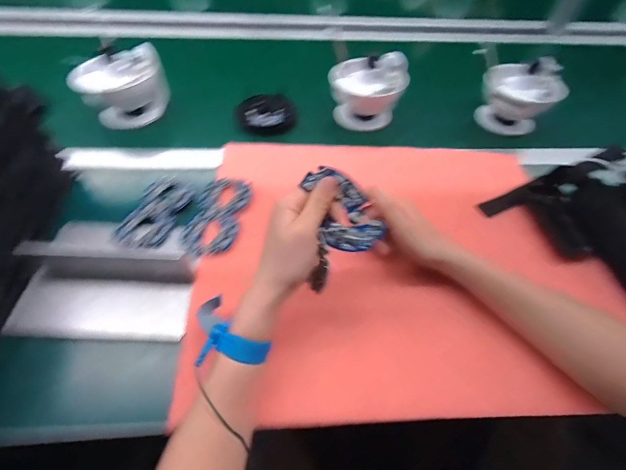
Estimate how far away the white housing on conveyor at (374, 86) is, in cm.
58.0
